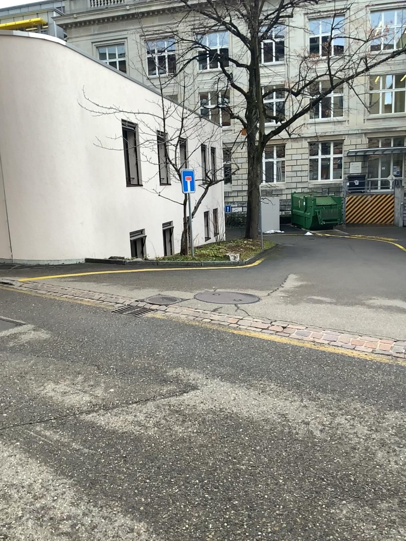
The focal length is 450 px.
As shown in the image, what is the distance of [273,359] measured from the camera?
411 centimetres

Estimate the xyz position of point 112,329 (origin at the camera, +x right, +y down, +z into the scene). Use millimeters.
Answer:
(-983, 711, 4918)

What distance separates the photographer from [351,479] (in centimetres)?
242

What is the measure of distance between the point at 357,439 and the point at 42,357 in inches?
108

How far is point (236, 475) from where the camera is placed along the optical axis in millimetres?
2453

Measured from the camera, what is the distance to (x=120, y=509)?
220 cm

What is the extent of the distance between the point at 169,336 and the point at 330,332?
1720 mm

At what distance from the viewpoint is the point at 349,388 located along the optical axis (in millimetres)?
3494

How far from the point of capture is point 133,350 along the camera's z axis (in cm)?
430

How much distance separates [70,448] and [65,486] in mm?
350

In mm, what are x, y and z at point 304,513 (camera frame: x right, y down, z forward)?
(497, 1210, 2188)

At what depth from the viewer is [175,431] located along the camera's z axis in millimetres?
2893

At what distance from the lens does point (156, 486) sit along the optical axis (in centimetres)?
236

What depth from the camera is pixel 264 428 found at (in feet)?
9.60

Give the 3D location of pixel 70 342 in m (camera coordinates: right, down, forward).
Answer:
(-1.31, 0.77, 4.47)

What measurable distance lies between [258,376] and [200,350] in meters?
0.76

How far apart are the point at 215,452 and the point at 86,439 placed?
81 centimetres
